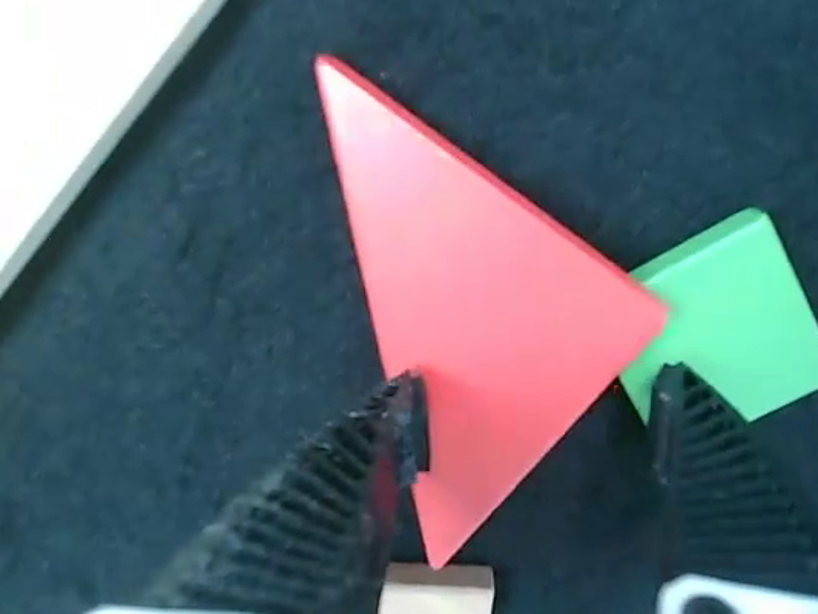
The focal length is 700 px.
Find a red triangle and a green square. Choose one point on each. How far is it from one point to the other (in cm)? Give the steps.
Red triangle: pixel (476, 312), depth: about 11.9 cm
Green square: pixel (737, 320), depth: about 12.4 cm
Gap in the image plane: about 4.6 cm
Depth gap = 12.4 - 11.9 = 0.5 cm
Total distance = sqrt(gap in the image plane^2 + depth gap^2) = sqrt(4.6^2 + 0.5^2) = 4.6 cm
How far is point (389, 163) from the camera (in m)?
0.111
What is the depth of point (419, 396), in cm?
11.8
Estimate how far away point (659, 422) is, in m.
0.116
